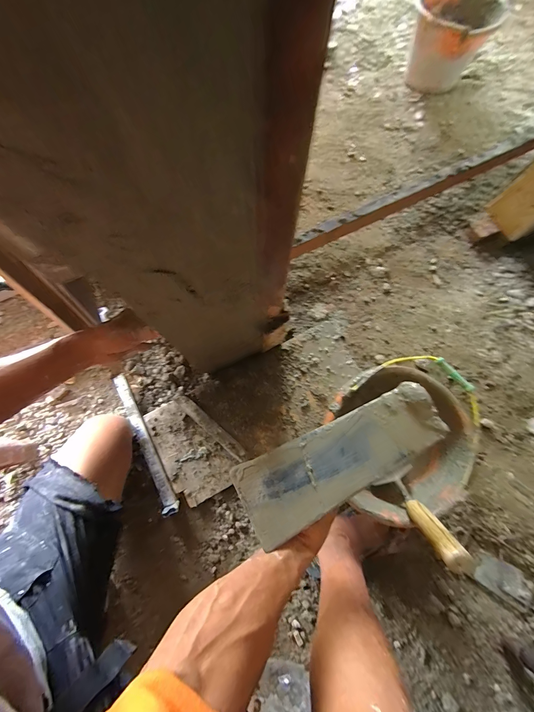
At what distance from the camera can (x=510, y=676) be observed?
638mm

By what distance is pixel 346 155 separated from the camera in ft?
3.148

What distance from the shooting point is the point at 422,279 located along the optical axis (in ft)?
2.898

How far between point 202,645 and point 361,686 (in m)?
0.186

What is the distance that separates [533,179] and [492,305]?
32.7cm

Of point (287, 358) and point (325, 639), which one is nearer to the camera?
point (325, 639)

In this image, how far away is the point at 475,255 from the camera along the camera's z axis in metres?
0.903

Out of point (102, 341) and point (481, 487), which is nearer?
point (102, 341)

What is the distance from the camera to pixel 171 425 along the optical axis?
0.701 metres

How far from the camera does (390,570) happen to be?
2.254 ft

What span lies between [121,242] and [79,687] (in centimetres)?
48.0

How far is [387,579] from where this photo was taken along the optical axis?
0.682 meters

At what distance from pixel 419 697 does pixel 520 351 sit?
2.628ft

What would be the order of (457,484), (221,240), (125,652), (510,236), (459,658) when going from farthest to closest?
1. (510,236)
2. (459,658)
3. (457,484)
4. (125,652)
5. (221,240)

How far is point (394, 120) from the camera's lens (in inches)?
39.00

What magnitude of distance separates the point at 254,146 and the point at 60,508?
0.588 meters

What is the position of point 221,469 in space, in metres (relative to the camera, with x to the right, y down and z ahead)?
(-0.112, 0.266, 0.694)

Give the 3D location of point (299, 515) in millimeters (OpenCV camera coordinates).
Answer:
(42, 217, 412)

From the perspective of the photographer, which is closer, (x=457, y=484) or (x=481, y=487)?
(x=457, y=484)

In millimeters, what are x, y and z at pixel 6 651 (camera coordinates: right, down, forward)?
(-233, 260, 256)

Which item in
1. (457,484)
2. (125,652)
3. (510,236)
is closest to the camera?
(125,652)

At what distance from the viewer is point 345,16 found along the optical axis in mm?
1111

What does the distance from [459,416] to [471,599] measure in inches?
16.34
